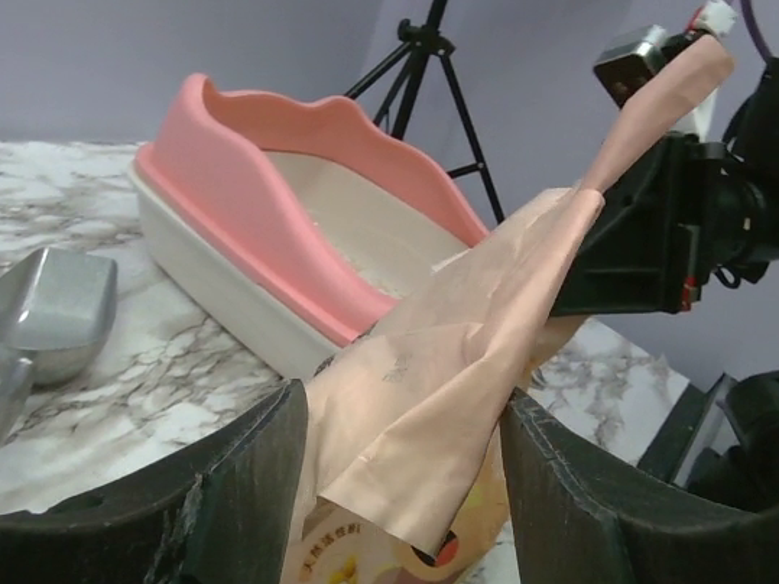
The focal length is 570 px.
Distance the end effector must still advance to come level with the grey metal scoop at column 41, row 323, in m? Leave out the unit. 0.184
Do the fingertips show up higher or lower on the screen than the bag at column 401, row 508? higher
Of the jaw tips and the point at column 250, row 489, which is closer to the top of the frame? the jaw tips
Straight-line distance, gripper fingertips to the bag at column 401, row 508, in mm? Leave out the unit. 28
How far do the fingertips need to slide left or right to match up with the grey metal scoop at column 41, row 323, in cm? 27.3 to the left
